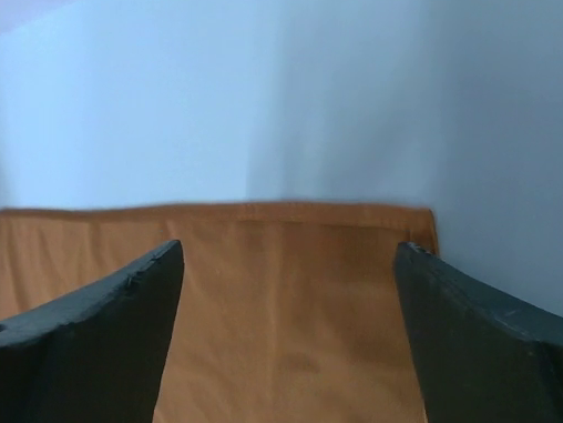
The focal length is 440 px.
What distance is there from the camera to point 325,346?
0.629 ft

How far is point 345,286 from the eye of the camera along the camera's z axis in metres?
0.183

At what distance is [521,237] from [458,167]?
31 mm

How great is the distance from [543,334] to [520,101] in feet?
0.311

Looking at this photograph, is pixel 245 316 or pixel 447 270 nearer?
pixel 447 270

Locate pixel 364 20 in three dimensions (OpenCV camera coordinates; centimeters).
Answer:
(3.4, -7.8, 17.1)

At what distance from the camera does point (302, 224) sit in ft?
0.648

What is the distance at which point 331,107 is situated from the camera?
184 millimetres

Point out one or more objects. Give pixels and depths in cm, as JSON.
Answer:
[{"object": "cloth", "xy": [287, 309], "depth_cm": 20.4}]

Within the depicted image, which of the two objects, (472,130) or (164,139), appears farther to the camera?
(164,139)

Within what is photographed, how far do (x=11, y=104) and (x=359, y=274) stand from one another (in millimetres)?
388

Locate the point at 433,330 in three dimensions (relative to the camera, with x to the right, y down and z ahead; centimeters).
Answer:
(3.9, 3.0, 10.9)

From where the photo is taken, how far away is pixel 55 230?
0.364 meters

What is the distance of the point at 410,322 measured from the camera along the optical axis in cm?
13.1

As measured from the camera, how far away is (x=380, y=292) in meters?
0.173

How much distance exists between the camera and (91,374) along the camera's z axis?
0.083 meters

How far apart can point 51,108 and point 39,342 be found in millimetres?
341

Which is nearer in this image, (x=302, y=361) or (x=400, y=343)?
(x=400, y=343)
